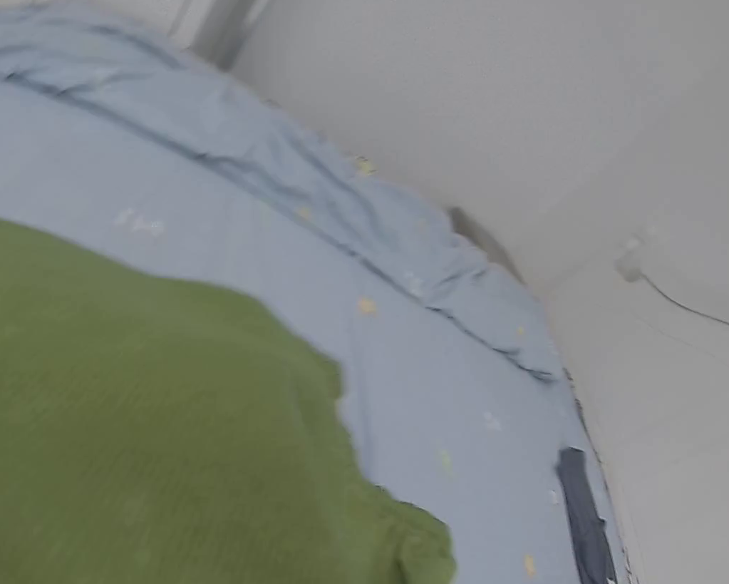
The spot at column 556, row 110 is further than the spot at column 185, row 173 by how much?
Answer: Approximately 106.8 cm
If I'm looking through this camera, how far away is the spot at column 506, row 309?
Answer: Approximately 90.8 cm
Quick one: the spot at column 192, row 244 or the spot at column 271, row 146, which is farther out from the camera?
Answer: The spot at column 271, row 146
